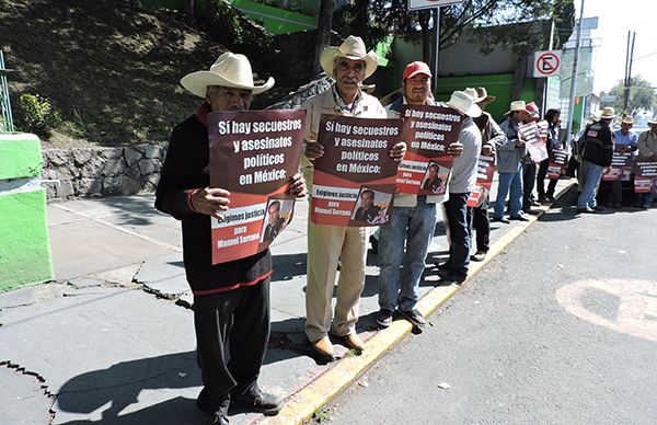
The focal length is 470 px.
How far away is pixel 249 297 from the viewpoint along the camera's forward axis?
2.70 meters

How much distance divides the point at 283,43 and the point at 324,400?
592 inches

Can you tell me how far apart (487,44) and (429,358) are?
60.1 feet

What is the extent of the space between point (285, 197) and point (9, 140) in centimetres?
267

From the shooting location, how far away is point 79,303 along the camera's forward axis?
156 inches

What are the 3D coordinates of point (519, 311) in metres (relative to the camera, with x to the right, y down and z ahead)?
(1.90, 0.99, 4.71)

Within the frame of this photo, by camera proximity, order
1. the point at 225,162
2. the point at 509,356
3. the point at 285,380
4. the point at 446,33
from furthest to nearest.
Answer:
the point at 446,33
the point at 509,356
the point at 285,380
the point at 225,162

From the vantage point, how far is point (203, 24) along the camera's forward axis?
15.8 m

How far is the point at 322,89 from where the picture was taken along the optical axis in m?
11.7

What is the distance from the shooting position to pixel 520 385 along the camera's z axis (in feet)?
11.1

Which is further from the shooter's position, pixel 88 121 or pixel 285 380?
pixel 88 121

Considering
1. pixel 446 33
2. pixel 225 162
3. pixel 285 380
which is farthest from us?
pixel 446 33

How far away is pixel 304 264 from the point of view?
18.1 feet

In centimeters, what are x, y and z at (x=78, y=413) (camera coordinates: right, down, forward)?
(-140, 112, 265)

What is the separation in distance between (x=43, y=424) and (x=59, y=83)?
8.43m

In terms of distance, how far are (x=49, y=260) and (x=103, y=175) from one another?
372 cm

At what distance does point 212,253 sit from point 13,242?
2754mm

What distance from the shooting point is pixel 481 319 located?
14.8 feet

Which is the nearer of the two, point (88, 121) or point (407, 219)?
point (407, 219)

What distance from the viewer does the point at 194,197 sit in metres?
2.23

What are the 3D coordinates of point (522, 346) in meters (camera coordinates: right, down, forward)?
(1.62, 1.12, 3.95)

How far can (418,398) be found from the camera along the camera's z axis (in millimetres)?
3199
